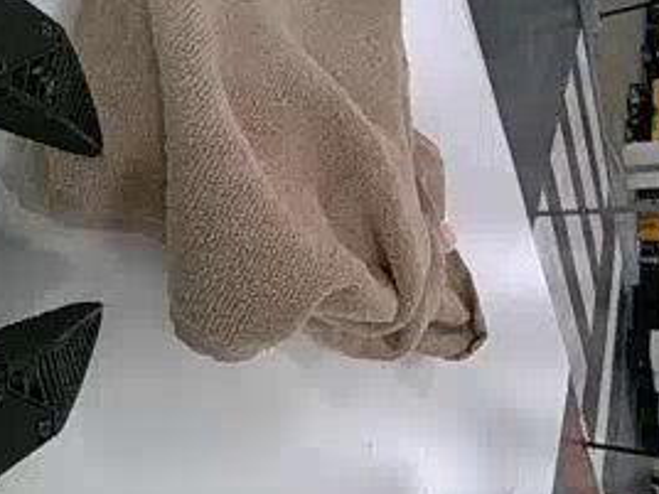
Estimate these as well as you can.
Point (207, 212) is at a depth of 0.184 m.
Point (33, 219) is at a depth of 0.187 m.
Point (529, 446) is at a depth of 0.715 m.
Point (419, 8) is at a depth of 0.461 m.
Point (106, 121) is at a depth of 0.199 m.
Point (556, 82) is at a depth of 4.731 m.
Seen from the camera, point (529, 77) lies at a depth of 3.987 m.
